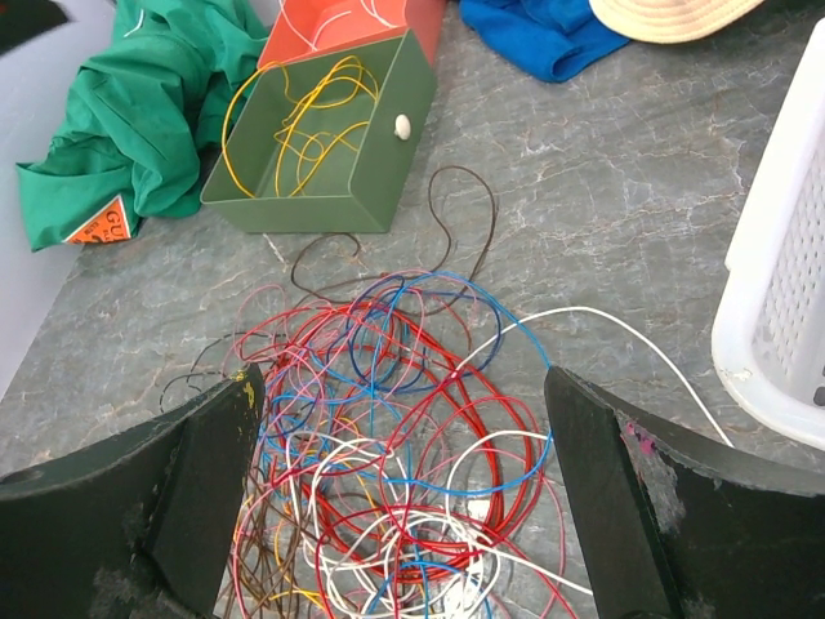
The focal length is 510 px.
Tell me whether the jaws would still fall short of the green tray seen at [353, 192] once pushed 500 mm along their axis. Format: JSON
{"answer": false}
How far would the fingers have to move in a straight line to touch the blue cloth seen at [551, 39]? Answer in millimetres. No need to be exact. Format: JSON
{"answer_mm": 413}
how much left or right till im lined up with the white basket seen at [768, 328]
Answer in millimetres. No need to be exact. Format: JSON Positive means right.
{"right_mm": 158}
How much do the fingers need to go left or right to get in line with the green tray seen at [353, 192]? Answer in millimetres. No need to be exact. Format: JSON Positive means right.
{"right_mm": -41}
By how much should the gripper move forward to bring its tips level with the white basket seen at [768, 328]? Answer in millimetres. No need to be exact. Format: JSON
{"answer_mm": 52}
